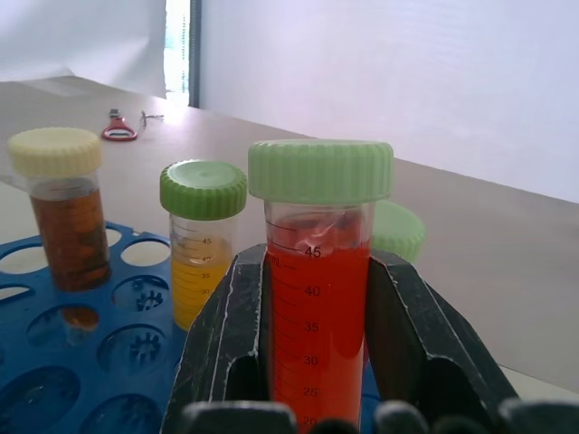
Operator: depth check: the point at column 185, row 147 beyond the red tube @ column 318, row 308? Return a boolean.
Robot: True
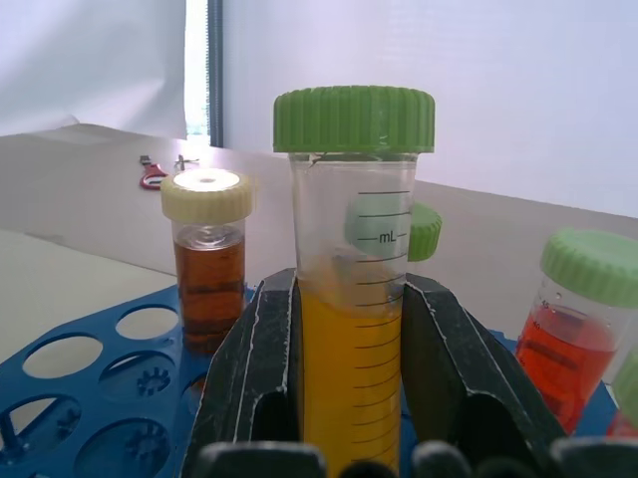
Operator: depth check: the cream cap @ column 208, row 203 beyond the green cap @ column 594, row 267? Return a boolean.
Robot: True
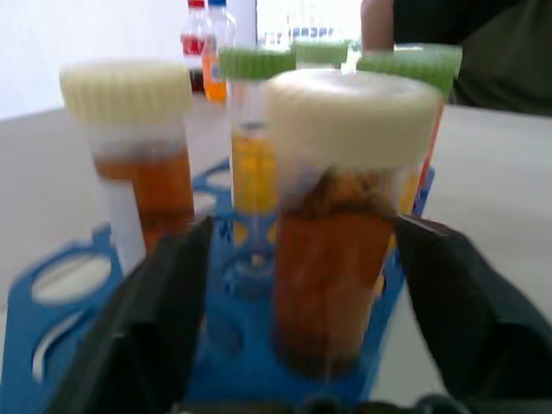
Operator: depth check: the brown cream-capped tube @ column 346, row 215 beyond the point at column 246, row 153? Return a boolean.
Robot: False
